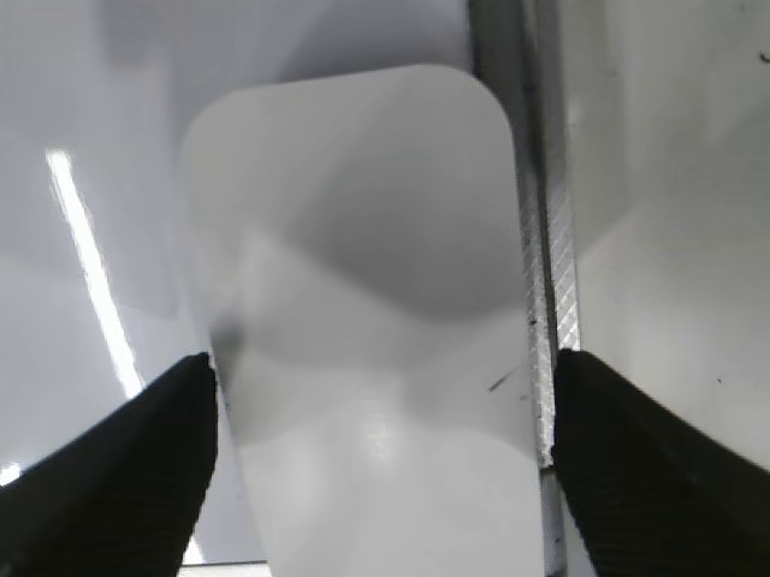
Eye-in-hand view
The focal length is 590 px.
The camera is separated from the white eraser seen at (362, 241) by 11 cm.
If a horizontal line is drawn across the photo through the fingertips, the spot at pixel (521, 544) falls below it.
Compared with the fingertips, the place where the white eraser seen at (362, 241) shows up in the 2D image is higher.
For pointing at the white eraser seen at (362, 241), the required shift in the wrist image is up.
